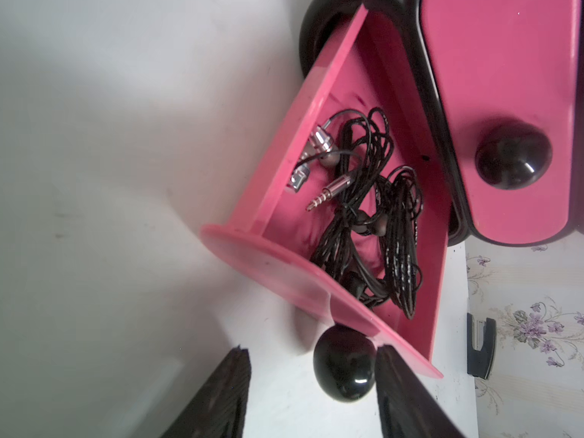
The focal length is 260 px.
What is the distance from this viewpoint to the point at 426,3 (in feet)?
0.319

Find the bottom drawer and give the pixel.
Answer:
(263, 257)

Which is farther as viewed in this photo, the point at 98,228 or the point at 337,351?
the point at 337,351

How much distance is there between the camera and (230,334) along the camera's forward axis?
105mm

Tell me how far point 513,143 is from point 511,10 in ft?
0.166

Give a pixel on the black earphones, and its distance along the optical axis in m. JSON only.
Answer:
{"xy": [402, 247], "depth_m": 0.130}

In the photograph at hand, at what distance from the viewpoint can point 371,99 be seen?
16.4cm

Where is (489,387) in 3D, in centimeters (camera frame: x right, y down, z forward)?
(43.9, 35.1, 53.4)

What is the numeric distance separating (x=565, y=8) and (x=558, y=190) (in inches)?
3.55

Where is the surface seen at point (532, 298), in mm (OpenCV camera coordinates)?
(513, 158, 500)

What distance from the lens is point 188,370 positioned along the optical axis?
93 millimetres

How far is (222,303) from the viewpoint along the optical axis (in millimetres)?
104

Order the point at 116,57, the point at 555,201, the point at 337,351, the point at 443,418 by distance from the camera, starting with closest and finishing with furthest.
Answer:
the point at 443,418 < the point at 116,57 < the point at 337,351 < the point at 555,201

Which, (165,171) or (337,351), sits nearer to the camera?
(165,171)

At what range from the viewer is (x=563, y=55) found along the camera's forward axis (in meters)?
0.090

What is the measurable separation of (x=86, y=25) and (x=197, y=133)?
38 millimetres

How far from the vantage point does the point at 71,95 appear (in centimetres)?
7.3

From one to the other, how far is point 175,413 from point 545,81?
18.6 cm

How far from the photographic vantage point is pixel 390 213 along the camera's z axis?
0.132m
